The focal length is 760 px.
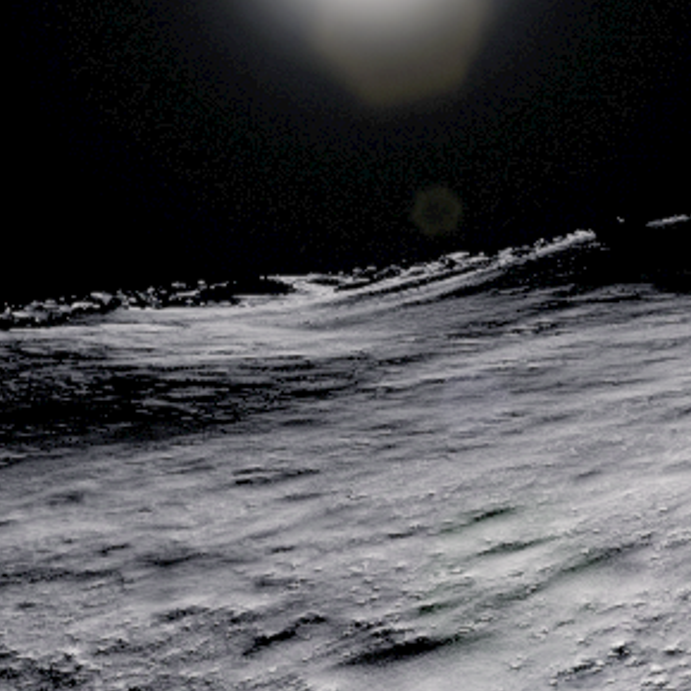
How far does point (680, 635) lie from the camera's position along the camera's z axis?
175 inches

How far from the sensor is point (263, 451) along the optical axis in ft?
44.1

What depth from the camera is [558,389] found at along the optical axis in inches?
549

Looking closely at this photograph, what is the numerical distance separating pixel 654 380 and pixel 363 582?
798 centimetres

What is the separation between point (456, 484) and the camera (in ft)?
31.3

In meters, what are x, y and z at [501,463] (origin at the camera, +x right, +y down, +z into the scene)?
(2.11, 1.56, 9.98)

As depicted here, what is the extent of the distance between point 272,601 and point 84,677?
1.59 m

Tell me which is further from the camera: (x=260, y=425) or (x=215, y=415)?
(x=215, y=415)

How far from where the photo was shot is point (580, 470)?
8899 mm

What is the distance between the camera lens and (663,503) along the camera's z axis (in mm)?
6899

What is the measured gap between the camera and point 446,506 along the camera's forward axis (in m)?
8.82

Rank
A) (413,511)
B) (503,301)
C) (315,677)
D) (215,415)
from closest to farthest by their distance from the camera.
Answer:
(315,677), (413,511), (215,415), (503,301)

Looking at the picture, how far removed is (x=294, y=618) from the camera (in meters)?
6.87

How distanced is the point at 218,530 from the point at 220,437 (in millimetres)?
5239

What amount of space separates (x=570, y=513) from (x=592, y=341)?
11554 millimetres

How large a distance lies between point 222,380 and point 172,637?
527 inches

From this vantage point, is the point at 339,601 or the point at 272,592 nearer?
the point at 339,601

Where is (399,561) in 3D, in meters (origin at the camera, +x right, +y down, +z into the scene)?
(0.57, 2.08, 7.54)

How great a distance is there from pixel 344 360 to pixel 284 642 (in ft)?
48.2

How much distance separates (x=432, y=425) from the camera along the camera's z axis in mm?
13066

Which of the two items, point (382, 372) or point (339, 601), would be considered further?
point (382, 372)

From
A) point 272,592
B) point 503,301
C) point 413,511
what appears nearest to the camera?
point 272,592

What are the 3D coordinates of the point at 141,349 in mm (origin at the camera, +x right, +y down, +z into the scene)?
(-6661, 82, 27187)
